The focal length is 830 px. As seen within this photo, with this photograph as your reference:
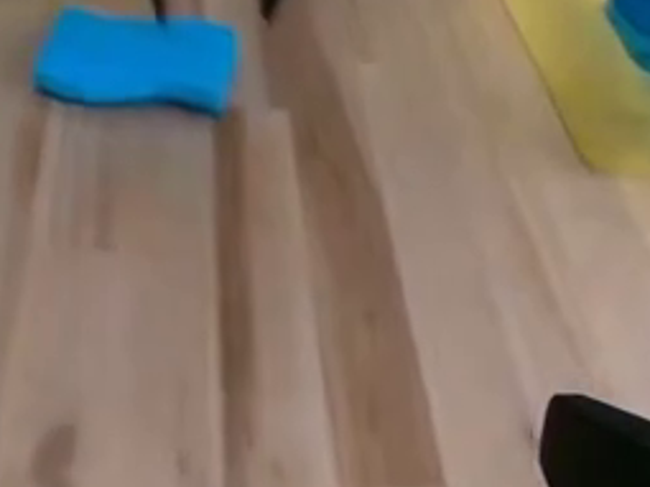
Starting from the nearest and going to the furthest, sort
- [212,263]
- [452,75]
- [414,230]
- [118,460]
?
1. [118,460]
2. [212,263]
3. [414,230]
4. [452,75]

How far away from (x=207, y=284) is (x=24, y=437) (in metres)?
0.111

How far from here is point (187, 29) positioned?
0.479 metres

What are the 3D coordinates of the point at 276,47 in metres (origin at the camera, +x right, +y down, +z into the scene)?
(-0.031, -0.120, 0.513)

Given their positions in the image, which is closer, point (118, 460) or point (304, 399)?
point (118, 460)

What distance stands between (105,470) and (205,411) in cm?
4.8

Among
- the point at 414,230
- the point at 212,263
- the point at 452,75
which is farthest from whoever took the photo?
the point at 452,75

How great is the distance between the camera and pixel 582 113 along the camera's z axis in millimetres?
489

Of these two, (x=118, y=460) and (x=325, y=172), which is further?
(x=325, y=172)

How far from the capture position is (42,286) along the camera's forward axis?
0.357m

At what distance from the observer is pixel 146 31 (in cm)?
47.0

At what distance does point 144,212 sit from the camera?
1.311 feet

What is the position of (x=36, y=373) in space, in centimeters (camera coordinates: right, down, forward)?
(-11.9, 5.4, 32.6)

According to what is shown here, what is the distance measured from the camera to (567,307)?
1.350 feet

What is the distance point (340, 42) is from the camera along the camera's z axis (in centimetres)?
52.8

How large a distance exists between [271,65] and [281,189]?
10.6 centimetres

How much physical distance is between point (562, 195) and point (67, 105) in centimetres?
27.0

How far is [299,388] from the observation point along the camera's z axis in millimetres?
349

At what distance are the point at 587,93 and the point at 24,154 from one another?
1.009 ft

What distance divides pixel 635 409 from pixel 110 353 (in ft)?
0.744

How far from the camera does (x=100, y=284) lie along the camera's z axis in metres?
0.364

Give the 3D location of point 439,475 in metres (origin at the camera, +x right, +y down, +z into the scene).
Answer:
(0.044, 0.092, 0.334)

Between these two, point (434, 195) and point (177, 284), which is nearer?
point (177, 284)
